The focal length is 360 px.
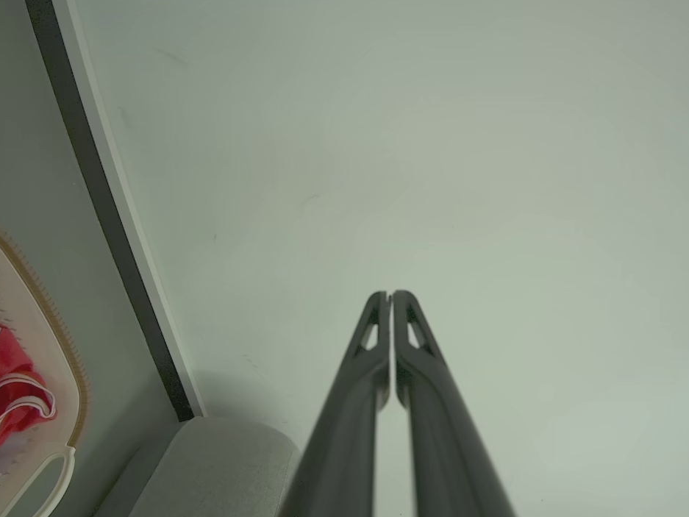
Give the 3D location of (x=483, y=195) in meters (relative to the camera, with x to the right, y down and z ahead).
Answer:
(0.226, -0.103, 0.569)

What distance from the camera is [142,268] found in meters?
0.685

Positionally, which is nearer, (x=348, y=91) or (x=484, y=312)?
(x=348, y=91)

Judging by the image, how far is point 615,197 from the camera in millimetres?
540

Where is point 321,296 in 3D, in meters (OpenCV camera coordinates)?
(-0.042, 0.073, 0.690)

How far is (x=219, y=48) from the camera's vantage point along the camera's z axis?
1.710 feet

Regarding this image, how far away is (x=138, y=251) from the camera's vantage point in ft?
2.202

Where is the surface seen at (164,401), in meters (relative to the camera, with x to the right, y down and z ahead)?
(-0.407, 0.325, 0.838)

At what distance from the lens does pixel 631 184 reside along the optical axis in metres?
0.528

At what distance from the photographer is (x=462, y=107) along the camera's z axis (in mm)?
515

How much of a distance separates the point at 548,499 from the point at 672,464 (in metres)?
0.330

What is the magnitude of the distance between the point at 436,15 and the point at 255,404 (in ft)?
2.718

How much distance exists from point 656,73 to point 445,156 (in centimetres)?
31.3

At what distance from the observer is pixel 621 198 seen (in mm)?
540

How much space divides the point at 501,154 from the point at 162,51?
514 mm

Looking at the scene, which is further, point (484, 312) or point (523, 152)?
point (484, 312)

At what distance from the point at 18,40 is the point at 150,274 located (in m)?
0.383

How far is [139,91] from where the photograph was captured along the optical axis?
0.560 meters

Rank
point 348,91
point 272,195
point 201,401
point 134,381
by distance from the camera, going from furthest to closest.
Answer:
point 201,401
point 134,381
point 272,195
point 348,91

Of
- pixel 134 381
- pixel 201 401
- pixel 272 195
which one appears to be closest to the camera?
pixel 272 195

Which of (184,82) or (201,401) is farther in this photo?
(201,401)

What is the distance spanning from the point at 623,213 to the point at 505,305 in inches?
9.92

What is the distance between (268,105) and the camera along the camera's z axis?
54.7cm
